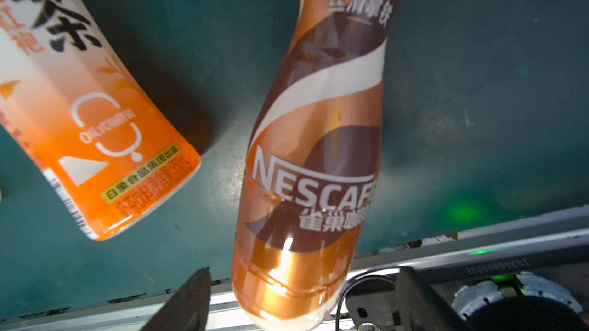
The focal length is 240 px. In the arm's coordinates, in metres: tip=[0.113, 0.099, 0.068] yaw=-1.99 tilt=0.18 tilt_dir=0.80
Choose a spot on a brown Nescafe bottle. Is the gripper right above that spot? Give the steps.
Brown Nescafe bottle: at (318, 155)
Going straight down, the gripper lands at: (297, 280)
Gap right in the image ≈ 0.006 m
Gap up in the image ≈ 0.048 m
Image right, in the arm's axes = (cos(yaw), sin(yaw)) = (cos(-1.99), sin(-1.99)) = (-0.407, -0.913)
Image up, in the arm's axes = (-sin(yaw), cos(yaw)) = (0.913, -0.407)
Move = gap right * image right + gap up * image up = 0.006 * (-0.407, -0.913) + 0.048 * (0.913, -0.407) = (0.041, -0.025) m
New position = tip + move = (0.113, 0.099) + (0.041, -0.025) = (0.154, 0.074) m
Length of the move = sqrt(0.041^2 + (-0.025)^2) = 0.048 m
Lined up (within 0.02 m)? 0.048 >= 0.02, so no
